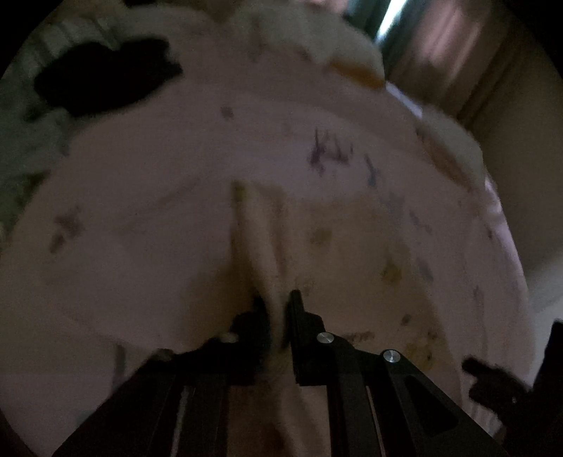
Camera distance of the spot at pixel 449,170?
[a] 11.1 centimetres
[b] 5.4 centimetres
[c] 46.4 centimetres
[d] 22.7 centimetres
c
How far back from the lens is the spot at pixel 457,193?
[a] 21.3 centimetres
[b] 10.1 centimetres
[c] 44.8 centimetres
c
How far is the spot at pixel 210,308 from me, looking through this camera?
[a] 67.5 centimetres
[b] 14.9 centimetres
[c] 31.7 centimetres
b
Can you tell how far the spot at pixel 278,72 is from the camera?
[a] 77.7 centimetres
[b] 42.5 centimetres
b
